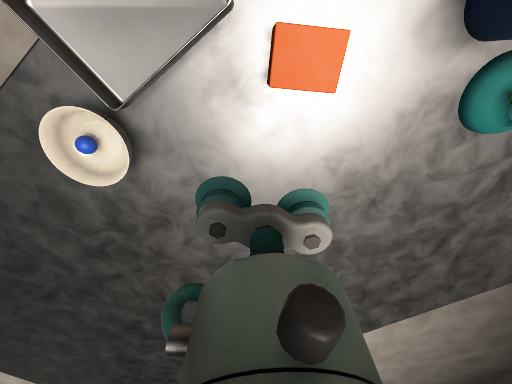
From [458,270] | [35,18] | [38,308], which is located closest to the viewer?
[35,18]

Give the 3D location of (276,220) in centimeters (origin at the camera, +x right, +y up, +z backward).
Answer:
(1.0, -1.4, -10.7)

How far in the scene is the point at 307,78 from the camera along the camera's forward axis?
287mm

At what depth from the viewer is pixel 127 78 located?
324 mm

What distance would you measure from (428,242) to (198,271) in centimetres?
54.0

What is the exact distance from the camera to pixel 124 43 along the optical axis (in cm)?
30.3

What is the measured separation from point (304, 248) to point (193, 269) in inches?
19.01

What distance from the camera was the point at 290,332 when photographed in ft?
0.136

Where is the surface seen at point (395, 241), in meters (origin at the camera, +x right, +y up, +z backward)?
(0.316, -0.112, -0.503)

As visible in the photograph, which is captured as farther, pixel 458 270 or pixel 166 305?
pixel 458 270

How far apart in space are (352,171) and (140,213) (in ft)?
1.386

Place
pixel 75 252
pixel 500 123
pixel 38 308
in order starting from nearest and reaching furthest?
1. pixel 500 123
2. pixel 75 252
3. pixel 38 308

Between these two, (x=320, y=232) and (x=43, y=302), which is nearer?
(x=320, y=232)

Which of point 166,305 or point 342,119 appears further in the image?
point 342,119

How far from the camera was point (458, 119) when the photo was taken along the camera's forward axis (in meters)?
0.366

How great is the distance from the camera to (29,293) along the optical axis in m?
0.572

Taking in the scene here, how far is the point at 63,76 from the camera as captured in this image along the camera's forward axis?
32.4 cm

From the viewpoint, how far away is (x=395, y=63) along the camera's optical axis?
324mm

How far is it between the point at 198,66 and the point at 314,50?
0.162 meters

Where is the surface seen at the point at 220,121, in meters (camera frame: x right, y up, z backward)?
(-0.058, 0.114, -0.361)

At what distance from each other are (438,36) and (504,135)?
0.223 meters

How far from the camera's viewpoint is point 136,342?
704mm

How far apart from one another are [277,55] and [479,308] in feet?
10.197
